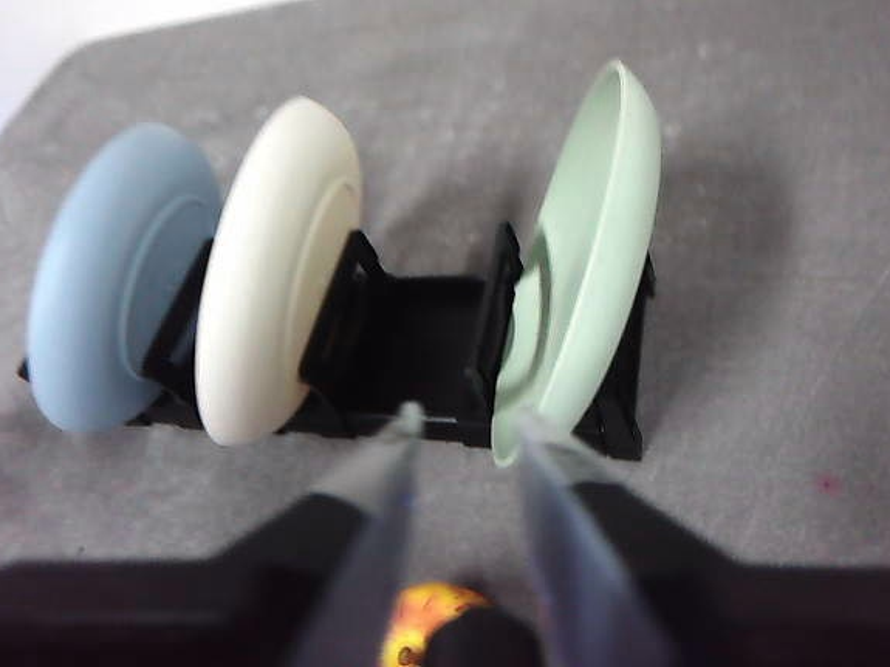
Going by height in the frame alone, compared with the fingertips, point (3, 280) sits higher.
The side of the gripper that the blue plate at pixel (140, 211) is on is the left.
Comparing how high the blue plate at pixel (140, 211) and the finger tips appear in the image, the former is higher.
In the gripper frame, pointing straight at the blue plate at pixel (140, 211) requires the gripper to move down.
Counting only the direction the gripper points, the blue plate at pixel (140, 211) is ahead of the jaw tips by 27.3 cm.
